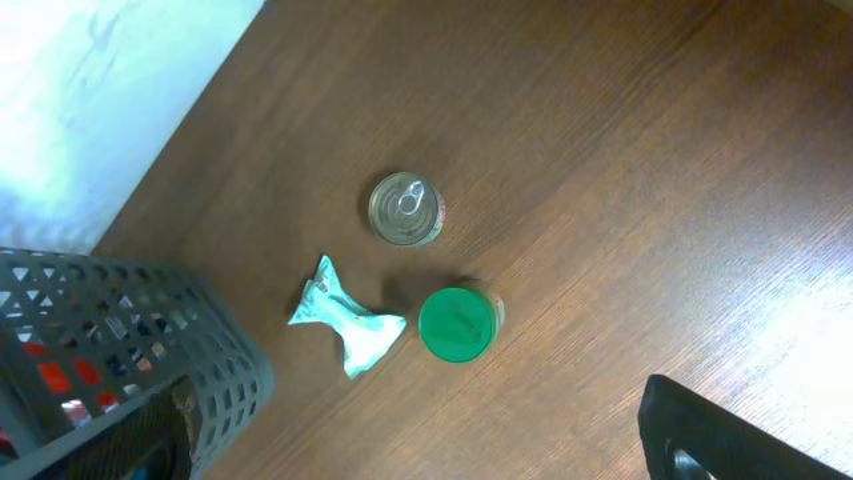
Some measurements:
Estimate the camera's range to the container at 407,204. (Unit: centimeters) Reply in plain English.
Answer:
The distance from the camera to the container at 407,204 comes out to 44.2 centimeters.
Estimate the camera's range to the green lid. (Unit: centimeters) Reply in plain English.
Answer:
The distance from the camera to the green lid comes out to 37.2 centimeters.
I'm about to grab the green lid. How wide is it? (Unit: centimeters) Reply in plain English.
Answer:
The physical width of the green lid comes out to 6.6 centimeters.
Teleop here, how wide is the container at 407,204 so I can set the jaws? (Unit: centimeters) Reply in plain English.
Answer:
The real-world width of the container at 407,204 is close to 7.9 centimeters.
